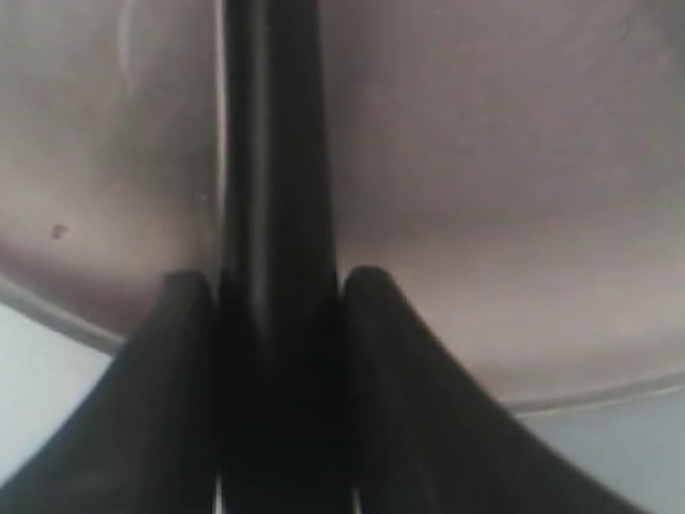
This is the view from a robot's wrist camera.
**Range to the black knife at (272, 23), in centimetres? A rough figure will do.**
12 centimetres.

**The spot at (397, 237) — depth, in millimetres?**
163 millimetres.

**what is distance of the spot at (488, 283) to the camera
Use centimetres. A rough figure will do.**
17 centimetres.

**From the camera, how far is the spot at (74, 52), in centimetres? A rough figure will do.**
15 centimetres.

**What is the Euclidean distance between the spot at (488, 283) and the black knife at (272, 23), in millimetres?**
68 millimetres.

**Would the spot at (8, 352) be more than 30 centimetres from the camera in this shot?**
No.

